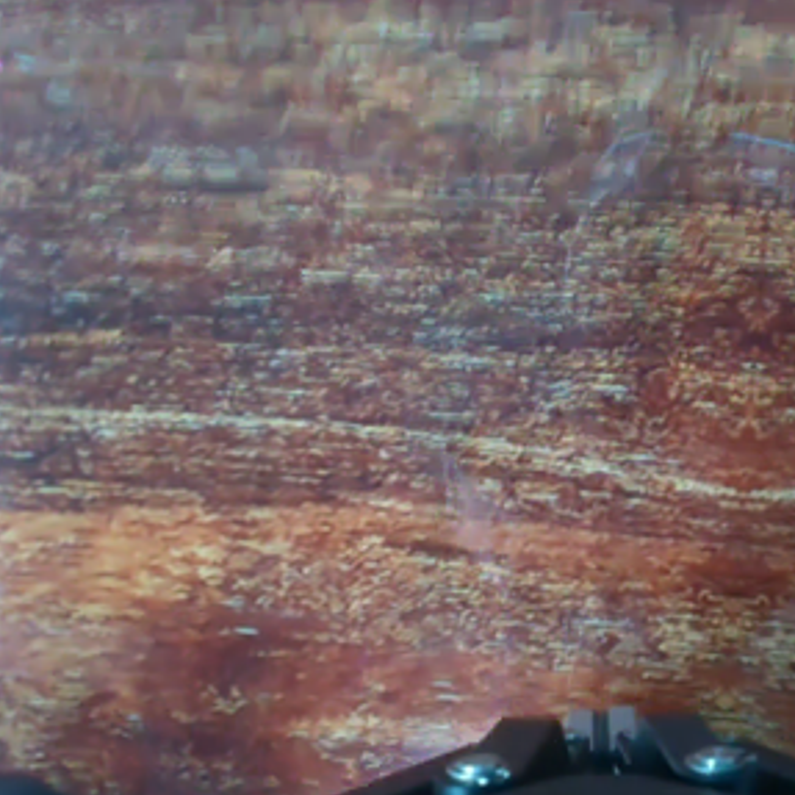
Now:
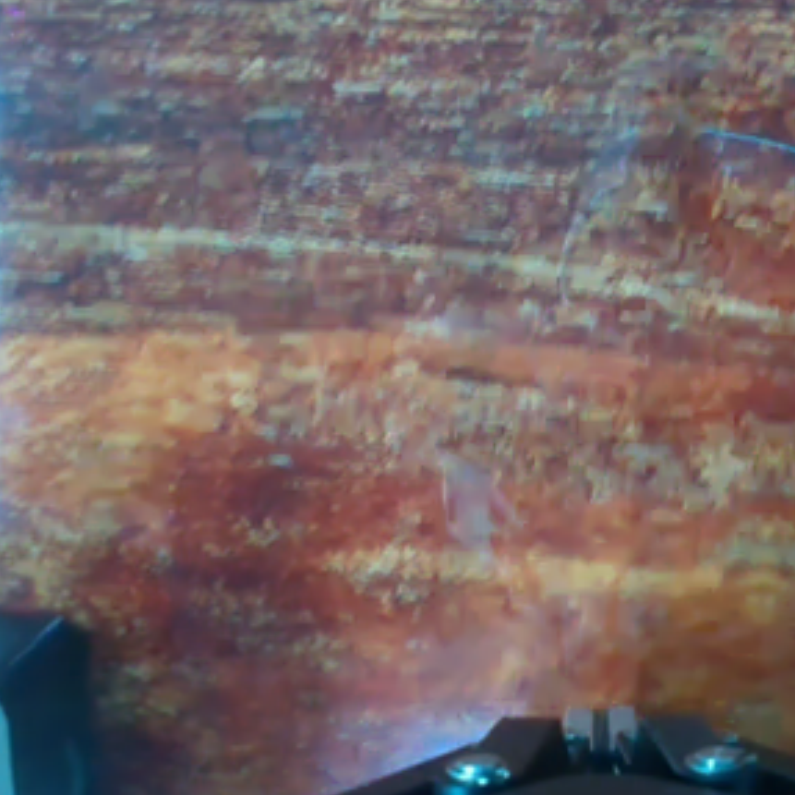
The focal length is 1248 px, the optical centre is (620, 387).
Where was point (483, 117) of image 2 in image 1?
[446, 302]
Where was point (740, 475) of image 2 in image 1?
[699, 646]
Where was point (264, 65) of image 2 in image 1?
[232, 253]
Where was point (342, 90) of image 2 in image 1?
[308, 276]
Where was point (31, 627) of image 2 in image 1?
[6, 788]
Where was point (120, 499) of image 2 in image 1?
[91, 667]
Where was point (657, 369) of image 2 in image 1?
[617, 544]
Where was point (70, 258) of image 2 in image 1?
[42, 436]
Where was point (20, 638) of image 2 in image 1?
out of view
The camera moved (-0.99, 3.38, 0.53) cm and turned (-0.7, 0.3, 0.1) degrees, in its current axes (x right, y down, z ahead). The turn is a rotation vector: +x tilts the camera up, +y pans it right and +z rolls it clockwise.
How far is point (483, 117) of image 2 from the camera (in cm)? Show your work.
Same point in image 1: (446, 302)
Lens distortion: small
Without the rotation = (446, 302) rotated by (0.7, -0.3, -0.1) degrees = (439, 287)
Disparity in y = 287 - 117 = 170 px
Pixels from centre = 287 - 387 = -100 px
Depth = (focal length * move down - pixels from centre * move ahead) / disparity = (1248 * 3.38 - (-100) * 0.53) / 170 = (4218.24 - (-53)) / 170 = 4271.24 / 170 = 25.1 cm
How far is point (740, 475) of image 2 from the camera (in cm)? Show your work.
Same point in image 1: (699, 646)
Lens distortion: small
Without the rotation = (699, 646) rotated by (0.7, -0.3, -0.1) degrees = (693, 630)
Disparity in y = 630 - 475 = 155 px
Pixels from centre = 630 - 387 = 243 px
Depth = (focal length * move down - pixels from centre * move ahead) / disparity = (1248 * 3.38 - 243 * 0.53) / 155 = (4218.24 - 128.79) / 155 = 4089.45 / 155 = 26.4 cm
